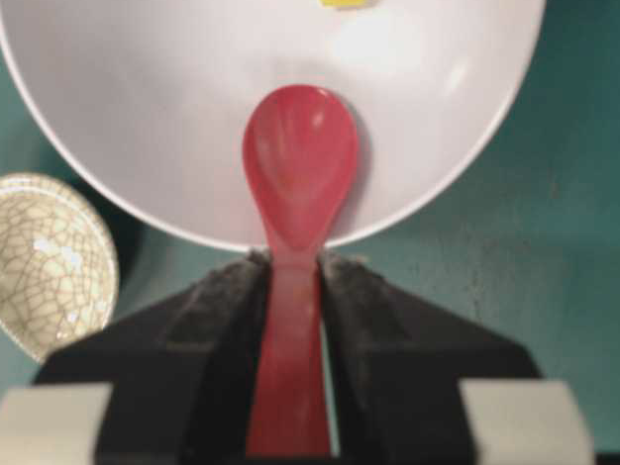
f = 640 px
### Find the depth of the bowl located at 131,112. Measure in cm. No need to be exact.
22 cm

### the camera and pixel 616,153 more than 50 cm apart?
Nope

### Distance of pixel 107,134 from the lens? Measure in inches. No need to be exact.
8 in

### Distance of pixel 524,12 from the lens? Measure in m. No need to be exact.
0.18 m

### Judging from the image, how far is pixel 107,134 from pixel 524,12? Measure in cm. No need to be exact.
13 cm

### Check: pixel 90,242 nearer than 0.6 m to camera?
Yep

